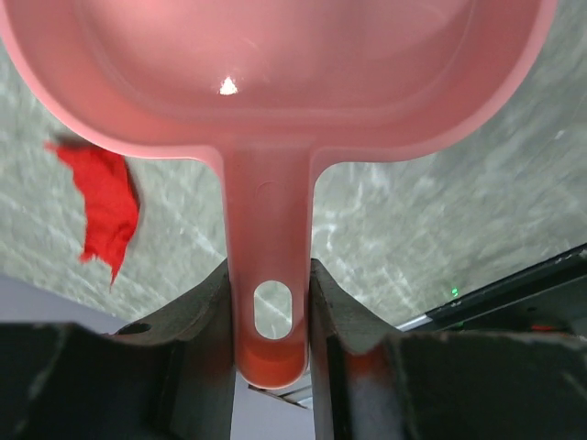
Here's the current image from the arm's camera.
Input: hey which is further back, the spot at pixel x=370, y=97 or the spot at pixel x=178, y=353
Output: The spot at pixel x=370, y=97
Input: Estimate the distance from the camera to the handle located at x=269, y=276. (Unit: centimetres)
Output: About 11.2 centimeters
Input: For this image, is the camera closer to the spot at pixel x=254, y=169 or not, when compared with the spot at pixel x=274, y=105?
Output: Yes
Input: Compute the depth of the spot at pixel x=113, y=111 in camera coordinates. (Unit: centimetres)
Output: About 10.6 centimeters
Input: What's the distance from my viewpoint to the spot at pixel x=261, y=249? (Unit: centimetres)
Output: About 10.8 centimeters
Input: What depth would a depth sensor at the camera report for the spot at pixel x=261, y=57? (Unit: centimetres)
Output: About 11.4 centimeters
